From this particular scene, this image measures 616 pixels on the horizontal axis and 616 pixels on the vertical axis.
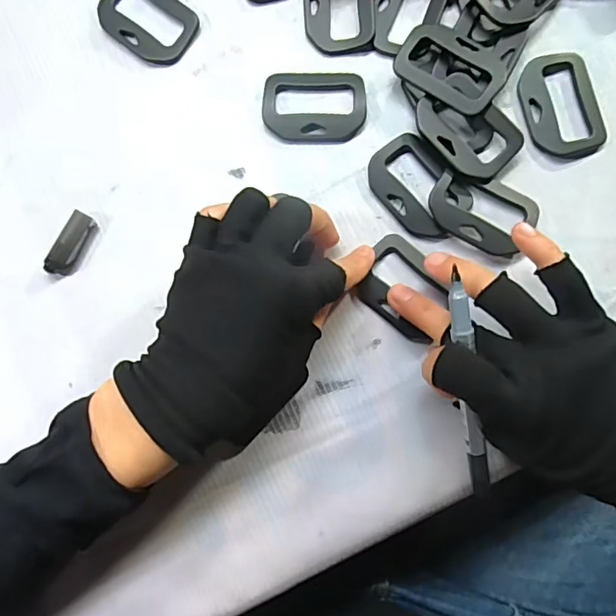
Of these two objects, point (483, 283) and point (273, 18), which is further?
point (273, 18)

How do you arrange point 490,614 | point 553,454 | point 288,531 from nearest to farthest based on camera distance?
point 553,454 < point 288,531 < point 490,614

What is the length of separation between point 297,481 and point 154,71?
0.26 metres

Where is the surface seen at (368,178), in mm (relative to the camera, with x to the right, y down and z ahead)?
(35, -77, 290)

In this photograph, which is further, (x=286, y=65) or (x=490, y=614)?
(x=490, y=614)

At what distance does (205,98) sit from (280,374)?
0.18m

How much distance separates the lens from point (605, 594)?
40.8 cm

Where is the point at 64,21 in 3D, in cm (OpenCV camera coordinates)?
(-15.4, -18.0, 30.6)

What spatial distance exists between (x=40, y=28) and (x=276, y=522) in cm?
33.4

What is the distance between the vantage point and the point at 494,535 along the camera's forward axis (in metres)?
0.41

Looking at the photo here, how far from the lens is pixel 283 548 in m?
0.28

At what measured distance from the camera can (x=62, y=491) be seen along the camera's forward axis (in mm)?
210

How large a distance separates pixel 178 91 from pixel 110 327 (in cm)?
15.0

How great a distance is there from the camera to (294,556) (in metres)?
0.28

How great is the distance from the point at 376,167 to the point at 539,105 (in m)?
0.10

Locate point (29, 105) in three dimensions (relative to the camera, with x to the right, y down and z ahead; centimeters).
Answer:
(-17.4, -12.7, 30.4)

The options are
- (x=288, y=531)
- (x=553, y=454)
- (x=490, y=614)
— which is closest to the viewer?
(x=553, y=454)

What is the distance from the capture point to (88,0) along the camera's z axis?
305 mm

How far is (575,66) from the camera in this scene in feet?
0.95

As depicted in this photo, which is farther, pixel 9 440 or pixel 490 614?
pixel 490 614

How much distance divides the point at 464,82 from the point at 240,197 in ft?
0.48

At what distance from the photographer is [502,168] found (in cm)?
28.9

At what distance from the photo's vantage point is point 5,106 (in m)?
0.30
